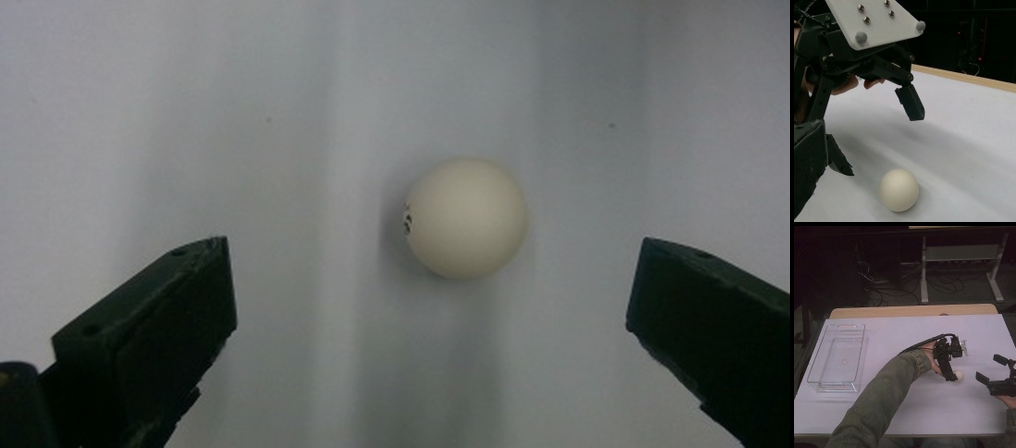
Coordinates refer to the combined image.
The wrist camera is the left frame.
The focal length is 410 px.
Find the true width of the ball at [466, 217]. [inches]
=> Width-wise, the ball at [466, 217] comes in at 1.5 inches.
